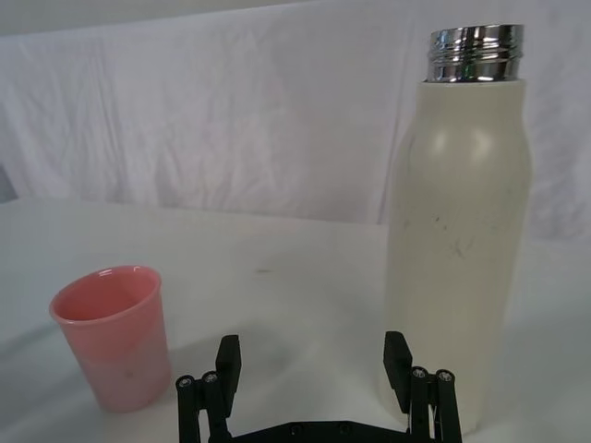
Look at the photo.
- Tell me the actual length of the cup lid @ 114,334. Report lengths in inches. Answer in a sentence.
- That's around 4.0 inches.
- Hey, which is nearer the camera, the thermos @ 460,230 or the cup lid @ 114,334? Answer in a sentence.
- It's the thermos.
